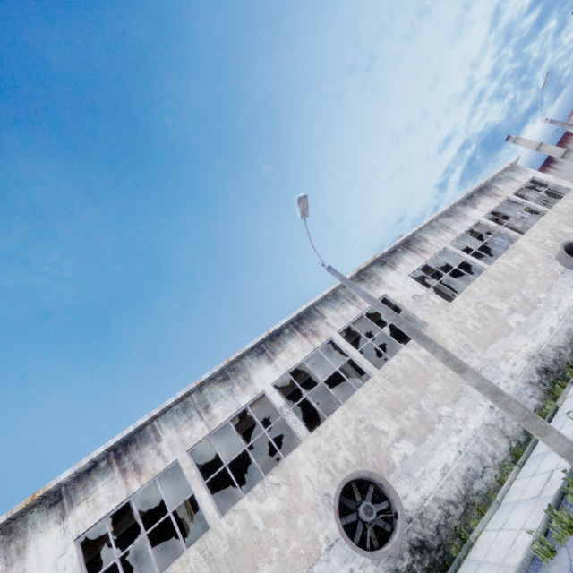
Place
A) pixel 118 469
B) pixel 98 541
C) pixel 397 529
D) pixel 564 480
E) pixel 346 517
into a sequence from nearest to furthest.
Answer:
1. pixel 564 480
2. pixel 397 529
3. pixel 346 517
4. pixel 118 469
5. pixel 98 541

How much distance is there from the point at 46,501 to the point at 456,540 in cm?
1400

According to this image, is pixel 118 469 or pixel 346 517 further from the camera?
pixel 118 469

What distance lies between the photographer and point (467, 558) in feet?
26.9

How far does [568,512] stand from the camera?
6.23 metres

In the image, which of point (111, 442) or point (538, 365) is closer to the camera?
point (111, 442)

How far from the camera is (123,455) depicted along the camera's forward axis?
11.1 m

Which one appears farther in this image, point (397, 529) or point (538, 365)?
point (538, 365)

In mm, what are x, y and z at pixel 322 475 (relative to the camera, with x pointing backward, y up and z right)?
(-10336, -6831, 1308)

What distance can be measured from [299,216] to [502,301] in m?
12.1

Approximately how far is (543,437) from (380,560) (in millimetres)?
6157

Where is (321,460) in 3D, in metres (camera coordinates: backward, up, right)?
(-10.64, -6.47, 1.31)

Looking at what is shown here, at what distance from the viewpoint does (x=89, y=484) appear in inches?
414

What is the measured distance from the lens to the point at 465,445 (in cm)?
1073

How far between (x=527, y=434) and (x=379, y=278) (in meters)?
9.02

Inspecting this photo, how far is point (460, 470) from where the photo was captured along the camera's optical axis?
10234 millimetres

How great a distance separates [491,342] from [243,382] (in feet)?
38.2

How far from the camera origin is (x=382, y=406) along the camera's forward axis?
1177cm

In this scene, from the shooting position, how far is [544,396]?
11742 mm

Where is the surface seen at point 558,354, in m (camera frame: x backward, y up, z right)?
(-12.88, -3.04, 12.22)

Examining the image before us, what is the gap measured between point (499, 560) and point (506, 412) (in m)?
3.47

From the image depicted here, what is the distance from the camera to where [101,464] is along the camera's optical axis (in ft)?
35.8

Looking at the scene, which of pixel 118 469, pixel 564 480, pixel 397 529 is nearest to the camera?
pixel 564 480
